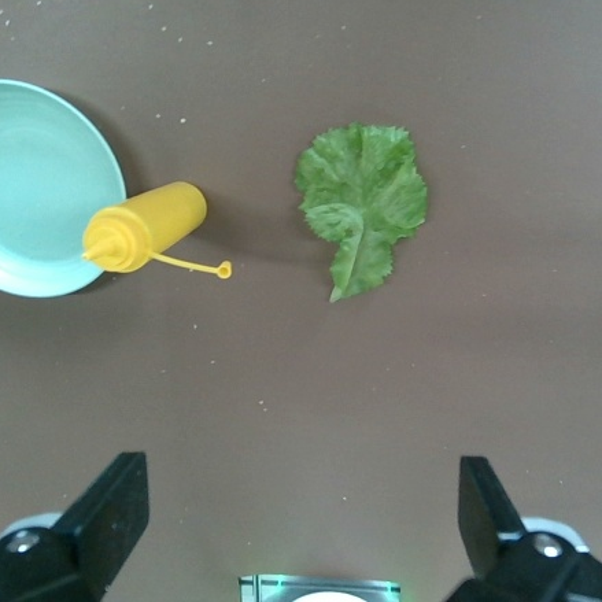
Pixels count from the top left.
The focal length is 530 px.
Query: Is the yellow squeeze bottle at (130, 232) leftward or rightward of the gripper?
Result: left
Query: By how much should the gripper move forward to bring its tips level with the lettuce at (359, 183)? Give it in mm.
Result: 334mm
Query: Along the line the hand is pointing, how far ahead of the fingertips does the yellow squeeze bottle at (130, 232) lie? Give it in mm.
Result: 206mm
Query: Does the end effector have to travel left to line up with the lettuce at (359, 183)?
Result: no
